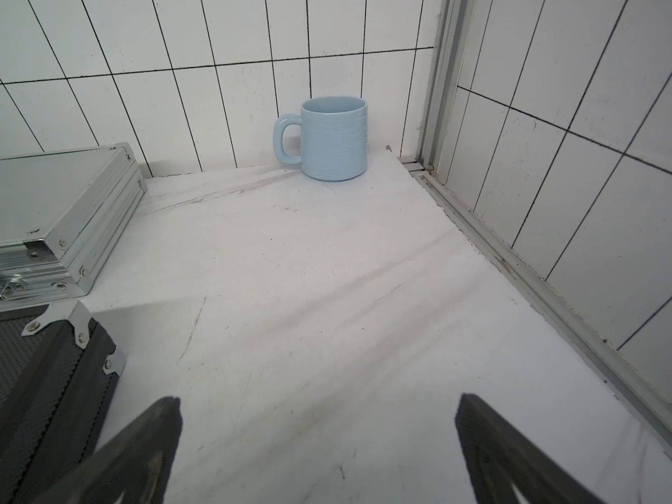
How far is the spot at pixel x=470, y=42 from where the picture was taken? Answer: about 0.389m
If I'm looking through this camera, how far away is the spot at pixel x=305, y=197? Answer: about 0.381m
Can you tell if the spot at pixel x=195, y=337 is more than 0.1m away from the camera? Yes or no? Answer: yes
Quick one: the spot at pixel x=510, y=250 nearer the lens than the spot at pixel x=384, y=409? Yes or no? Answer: no
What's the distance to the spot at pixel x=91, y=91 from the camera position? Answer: about 0.355m
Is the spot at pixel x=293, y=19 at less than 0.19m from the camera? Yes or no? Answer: no
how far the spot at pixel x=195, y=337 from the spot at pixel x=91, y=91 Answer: about 0.366m
